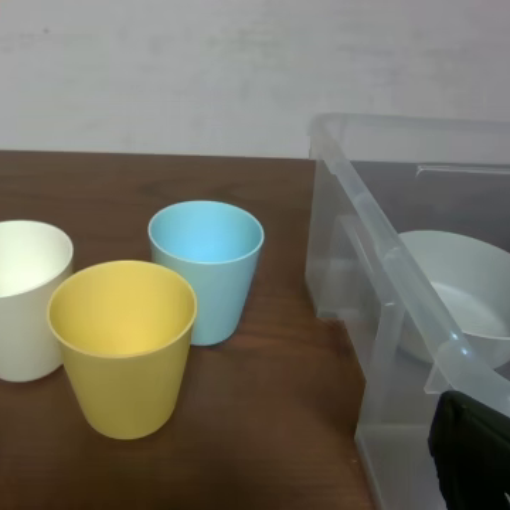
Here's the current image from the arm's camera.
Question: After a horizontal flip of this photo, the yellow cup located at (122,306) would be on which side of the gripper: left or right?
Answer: right

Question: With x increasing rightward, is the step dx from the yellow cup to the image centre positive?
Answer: yes

